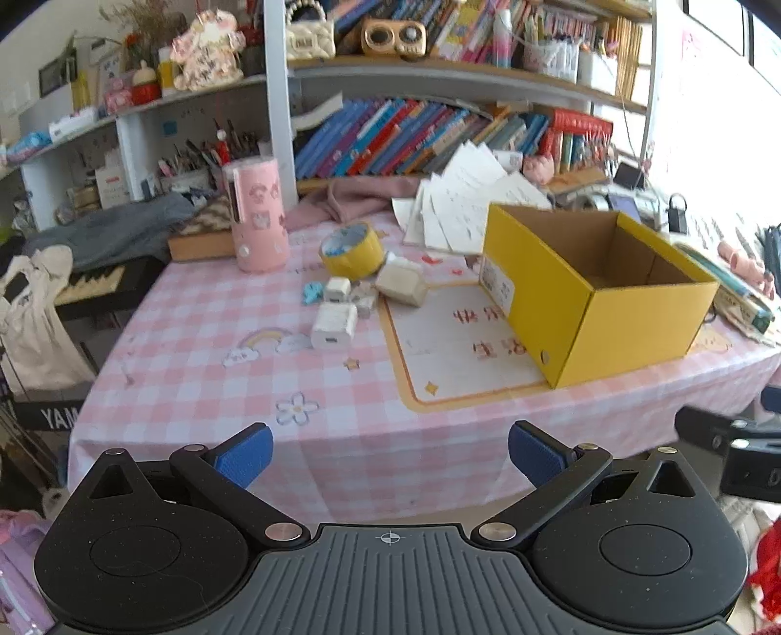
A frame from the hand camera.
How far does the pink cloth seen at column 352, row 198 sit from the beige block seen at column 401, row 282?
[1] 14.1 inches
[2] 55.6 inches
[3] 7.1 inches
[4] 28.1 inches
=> [1] 14.1 inches
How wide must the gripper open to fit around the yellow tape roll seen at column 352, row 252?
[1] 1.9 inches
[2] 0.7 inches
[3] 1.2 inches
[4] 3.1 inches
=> [4] 3.1 inches
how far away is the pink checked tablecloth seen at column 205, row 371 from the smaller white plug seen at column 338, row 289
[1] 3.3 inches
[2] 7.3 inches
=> [2] 7.3 inches
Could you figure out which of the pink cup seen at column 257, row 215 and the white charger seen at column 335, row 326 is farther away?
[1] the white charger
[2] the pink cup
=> [2] the pink cup
